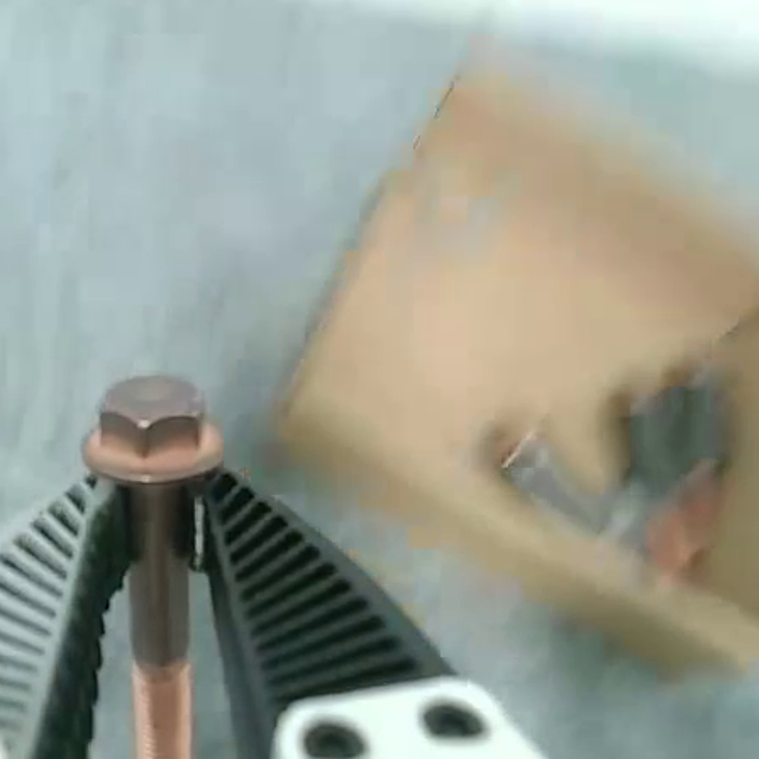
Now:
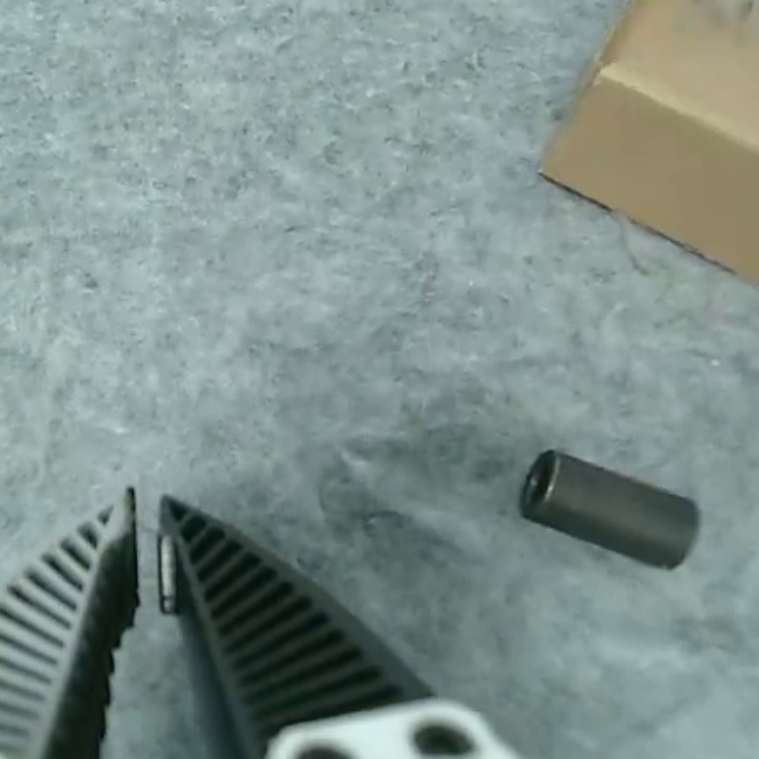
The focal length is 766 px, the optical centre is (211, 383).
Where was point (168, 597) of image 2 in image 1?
on the gripper
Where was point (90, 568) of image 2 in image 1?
on the gripper
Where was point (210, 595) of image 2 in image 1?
on the gripper
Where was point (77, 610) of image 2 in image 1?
on the gripper
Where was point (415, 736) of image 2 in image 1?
on the gripper
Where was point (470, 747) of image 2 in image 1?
on the gripper
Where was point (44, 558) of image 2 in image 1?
on the gripper
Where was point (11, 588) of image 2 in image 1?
on the gripper
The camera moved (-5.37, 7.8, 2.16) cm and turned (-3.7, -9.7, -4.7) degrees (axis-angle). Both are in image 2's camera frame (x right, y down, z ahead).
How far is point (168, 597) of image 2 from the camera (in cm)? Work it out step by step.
Same point in image 1: it moves with the camera, so can't triangulate
Estimated depth ≈ 11.9 cm
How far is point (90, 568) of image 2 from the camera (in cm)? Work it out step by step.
Same point in image 1: it moves with the camera, so can't triangulate
Estimated depth ≈ 10.8 cm
